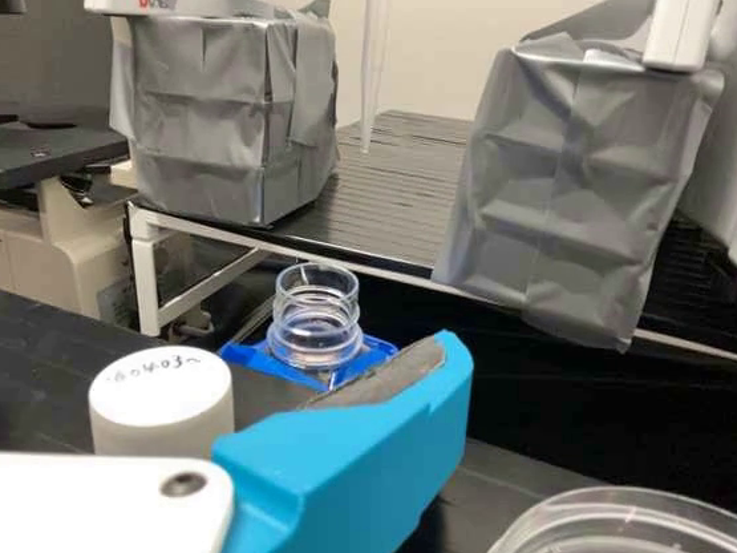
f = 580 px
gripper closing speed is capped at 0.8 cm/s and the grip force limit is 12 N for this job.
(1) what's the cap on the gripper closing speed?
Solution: the gripper closing speed is capped at 0.8 cm/s.
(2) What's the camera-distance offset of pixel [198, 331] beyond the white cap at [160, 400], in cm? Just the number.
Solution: 32.3
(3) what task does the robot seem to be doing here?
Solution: handling lab containers
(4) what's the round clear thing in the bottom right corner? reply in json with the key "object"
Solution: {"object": "clear plastic dish"}
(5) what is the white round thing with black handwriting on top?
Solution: it's a white cap with some handwritten marks on it.
